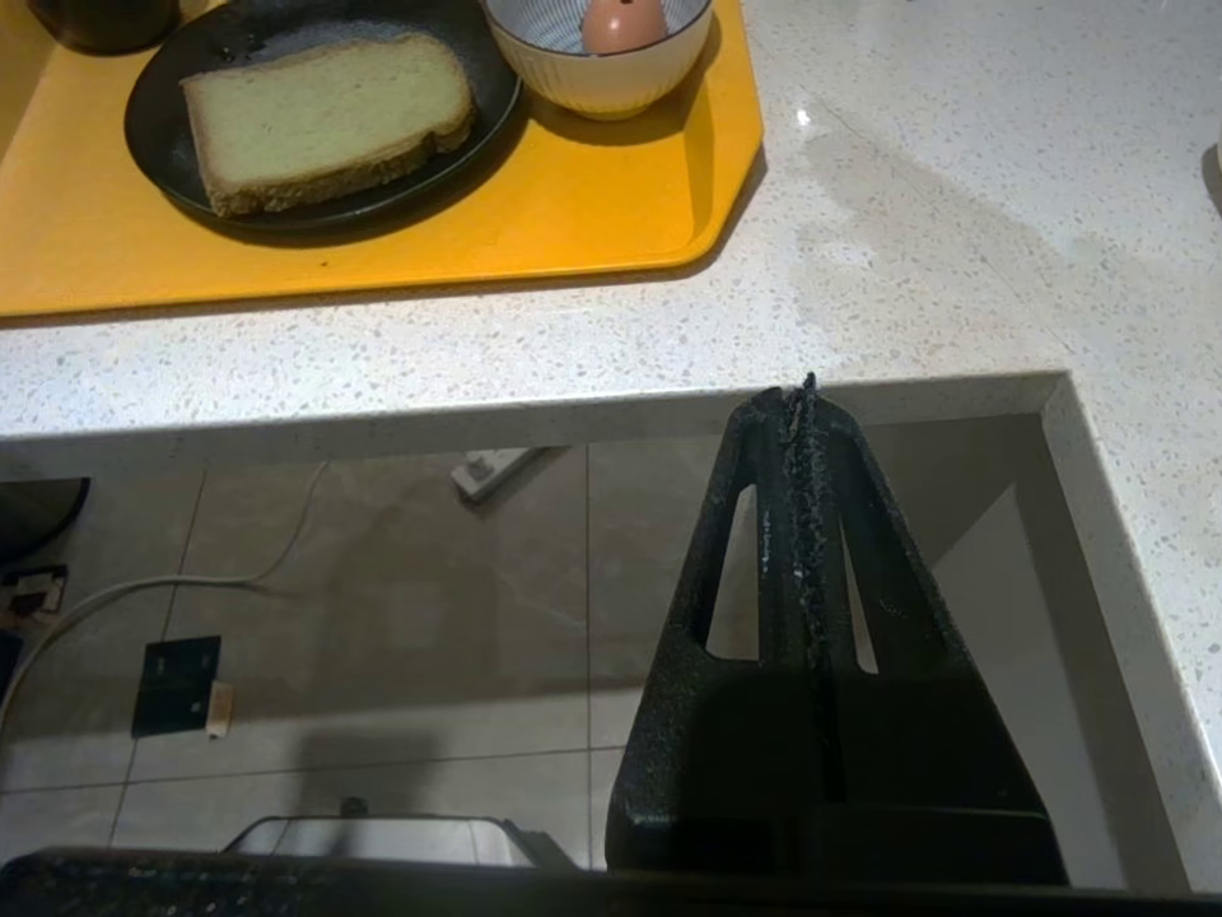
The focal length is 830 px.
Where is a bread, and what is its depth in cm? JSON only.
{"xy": [318, 122], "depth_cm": 42.9}
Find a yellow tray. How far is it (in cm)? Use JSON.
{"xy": [36, 231], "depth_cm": 42.7}
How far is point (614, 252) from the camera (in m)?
0.415
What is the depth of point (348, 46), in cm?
46.1
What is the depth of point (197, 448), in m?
0.380
